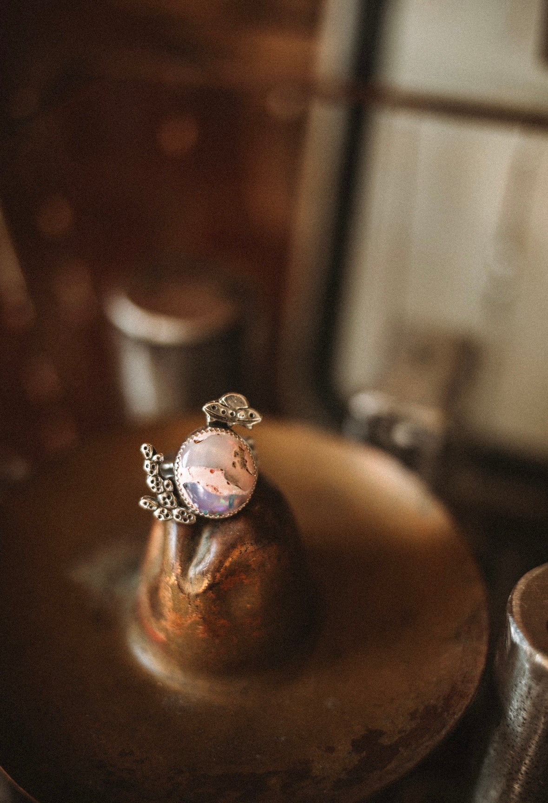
Please work out how wide the copper-toned metal cone near [225, 593] is. (Unit: cm)
4.0

Estimate, in the real 3D scene, the distance from the silver ring near [205, 467] to the silver bezel near [182, 490]. (Unit: cm)
0.7

I'd like to know the width of the silver bezel near [182, 490]. (Unit: cm)
1.7

What's the spatial distance between the silver metal container near [174, 344] and the oval opal stone near [215, 472], in cm?
16.5

